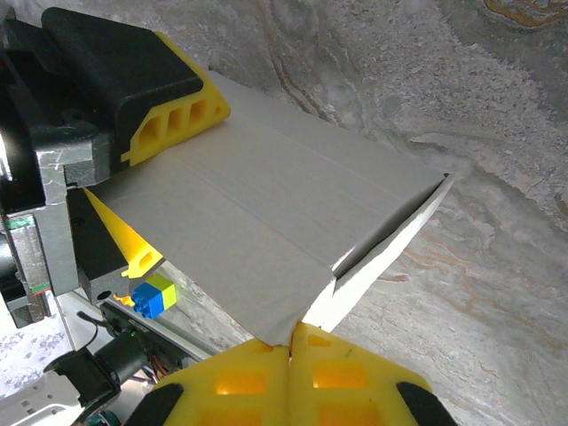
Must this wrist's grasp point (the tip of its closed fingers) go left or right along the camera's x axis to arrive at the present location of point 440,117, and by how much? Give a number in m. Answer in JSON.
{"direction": "right", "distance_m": 0.088}

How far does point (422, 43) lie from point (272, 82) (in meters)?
0.10

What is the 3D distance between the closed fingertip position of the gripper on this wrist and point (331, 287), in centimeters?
1.9

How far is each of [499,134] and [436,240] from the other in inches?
2.94

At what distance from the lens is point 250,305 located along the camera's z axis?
85mm

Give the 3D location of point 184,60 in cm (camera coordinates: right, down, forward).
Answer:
(-3.7, -5.5, 12.5)

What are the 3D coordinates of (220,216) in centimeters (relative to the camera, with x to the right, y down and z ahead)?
(-1.9, 0.1, 10.3)

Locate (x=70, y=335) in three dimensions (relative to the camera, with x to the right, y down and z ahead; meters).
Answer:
(-0.490, 0.280, 0.784)

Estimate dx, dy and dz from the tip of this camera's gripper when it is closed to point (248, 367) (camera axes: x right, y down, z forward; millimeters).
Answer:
(-9, -3, -22)

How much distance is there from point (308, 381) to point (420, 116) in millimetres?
180

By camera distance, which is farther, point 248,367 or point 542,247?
point 542,247

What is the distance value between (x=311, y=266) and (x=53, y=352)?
0.90m

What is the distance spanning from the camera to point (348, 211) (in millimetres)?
113

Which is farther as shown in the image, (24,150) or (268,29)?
(268,29)

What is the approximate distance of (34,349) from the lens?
724 mm

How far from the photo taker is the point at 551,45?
160 mm

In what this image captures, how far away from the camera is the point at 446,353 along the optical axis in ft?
0.83

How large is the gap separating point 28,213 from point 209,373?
0.224ft

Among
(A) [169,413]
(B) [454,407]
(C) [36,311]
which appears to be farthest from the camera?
(B) [454,407]

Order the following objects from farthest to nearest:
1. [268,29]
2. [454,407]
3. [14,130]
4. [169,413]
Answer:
[454,407]
[268,29]
[14,130]
[169,413]

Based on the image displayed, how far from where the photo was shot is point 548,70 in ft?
0.54

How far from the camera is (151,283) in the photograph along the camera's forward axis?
429mm

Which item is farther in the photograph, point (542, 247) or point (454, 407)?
point (454, 407)

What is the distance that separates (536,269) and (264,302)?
18.9 cm

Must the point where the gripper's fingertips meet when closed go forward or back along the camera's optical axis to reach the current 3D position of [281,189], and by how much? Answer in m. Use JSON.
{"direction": "forward", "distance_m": 0.022}

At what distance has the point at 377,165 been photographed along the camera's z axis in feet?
0.45

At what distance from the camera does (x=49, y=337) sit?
0.75 meters
